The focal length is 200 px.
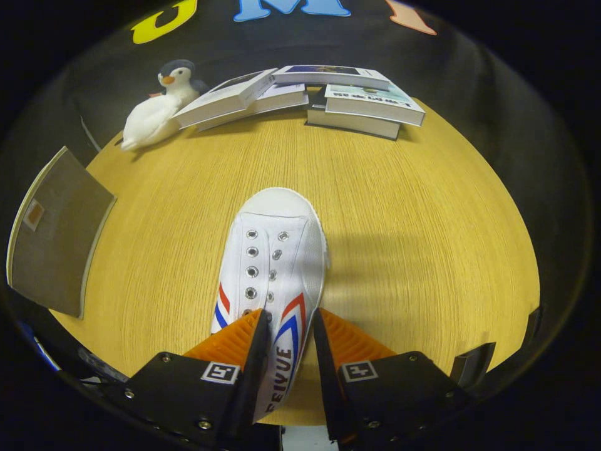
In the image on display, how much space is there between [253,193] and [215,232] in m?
0.075

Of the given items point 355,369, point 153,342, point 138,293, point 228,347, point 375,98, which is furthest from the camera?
point 375,98

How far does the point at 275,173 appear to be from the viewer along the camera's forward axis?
0.271 meters

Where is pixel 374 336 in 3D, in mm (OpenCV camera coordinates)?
(72, 118, 157)

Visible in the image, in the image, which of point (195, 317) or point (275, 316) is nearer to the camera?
point (275, 316)

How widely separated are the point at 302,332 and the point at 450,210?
24.7 centimetres

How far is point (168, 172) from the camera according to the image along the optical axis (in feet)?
0.991

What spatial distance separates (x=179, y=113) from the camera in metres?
0.296

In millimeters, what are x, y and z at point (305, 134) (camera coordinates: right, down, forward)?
(10, -178, 318)

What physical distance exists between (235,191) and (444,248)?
274 mm

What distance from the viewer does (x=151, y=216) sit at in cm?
25.2

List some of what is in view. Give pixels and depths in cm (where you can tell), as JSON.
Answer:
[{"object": "toy penguin", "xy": [159, 106], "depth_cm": 29.9}, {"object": "wooden table", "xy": [416, 238], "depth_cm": 20.7}, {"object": "grey flat panel", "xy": [59, 250]}]

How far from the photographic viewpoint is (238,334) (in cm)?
10.2

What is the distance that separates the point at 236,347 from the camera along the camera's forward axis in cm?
8.7

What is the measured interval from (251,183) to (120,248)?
0.793 ft

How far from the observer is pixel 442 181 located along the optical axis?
0.818 ft

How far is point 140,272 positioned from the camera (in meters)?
0.205

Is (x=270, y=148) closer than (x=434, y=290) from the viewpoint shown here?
No
